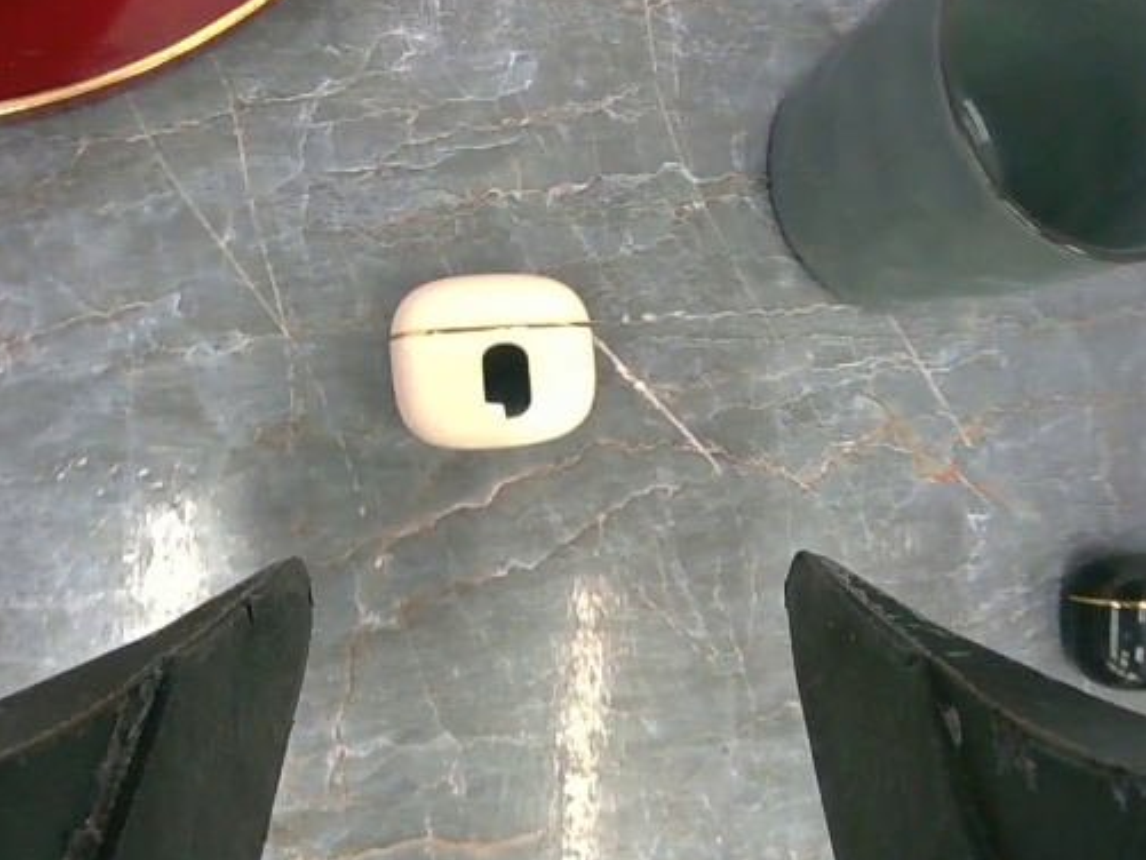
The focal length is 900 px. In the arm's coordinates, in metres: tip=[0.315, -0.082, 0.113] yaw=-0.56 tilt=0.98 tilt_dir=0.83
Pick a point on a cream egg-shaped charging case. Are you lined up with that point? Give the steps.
Cream egg-shaped charging case: at (492, 367)
Where the gripper would land if lowered vertically: (463, 562)
Gap right in the image ≈ 0.004 m
Gap up in the image ≈ 0.050 m
Image right, in the arm's axes = (cos(yaw), sin(yaw)) = (cos(-0.56), sin(-0.56)) = (0.847, -0.531)
Image up, in the arm's axes = (-sin(yaw), cos(yaw)) = (0.531, 0.847)
Move = gap right * image right + gap up * image up = 0.004 * (0.847, -0.531) + 0.050 * (0.531, 0.847) = (0.030, 0.040) m
Goal = tip + move = (0.315, -0.082) + (0.030, 0.040) = (0.345, -0.042) m
Distance to move = sqrt(0.030^2 + 0.040^2) = 0.050 m
Lined up (within 0.02 m)? 0.050 >= 0.02, so no
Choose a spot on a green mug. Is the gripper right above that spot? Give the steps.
Green mug: at (1037, 115)
Where the gripper would land if lowered vertically: (463, 562)
Gap right in the image ≈ 0.164 m
Gap up in the image ≈ 0.129 m
Image right, in the arm's axes = (cos(yaw), sin(yaw)) = (cos(-0.56), sin(-0.56)) = (0.847, -0.531)
Image up, in the arm's axes = (-sin(yaw), cos(yaw)) = (0.531, 0.847)
Move = gap right * image right + gap up * image up = 0.164 * (0.847, -0.531) + 0.129 * (0.531, 0.847) = (0.207, 0.022) m
Goal = tip + move = (0.315, -0.082) + (0.207, 0.022) = (0.522, -0.060) m
Distance to move = sqrt(0.207^2 + 0.022^2) = 0.208 m
Lined up (within 0.02 m)? 0.208 >= 0.02, so no
